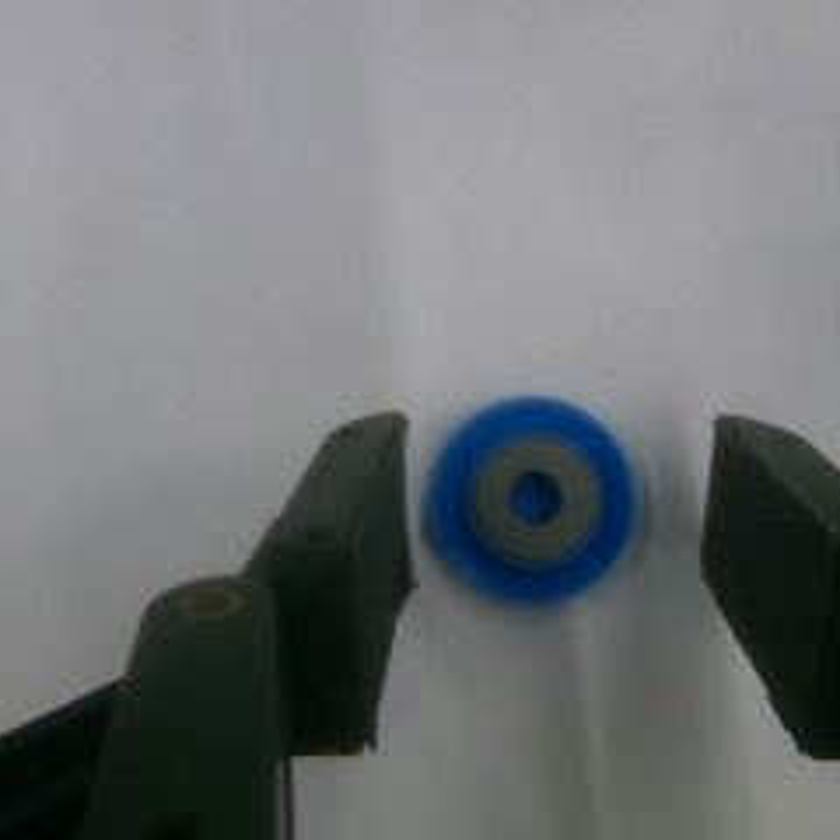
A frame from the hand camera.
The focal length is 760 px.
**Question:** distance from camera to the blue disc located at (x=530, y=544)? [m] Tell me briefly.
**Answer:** The range from the camera to the blue disc located at (x=530, y=544) is 0.106 meters.

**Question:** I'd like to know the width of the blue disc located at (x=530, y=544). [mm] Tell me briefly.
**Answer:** The physical width of the blue disc located at (x=530, y=544) comes out to 29 millimeters.

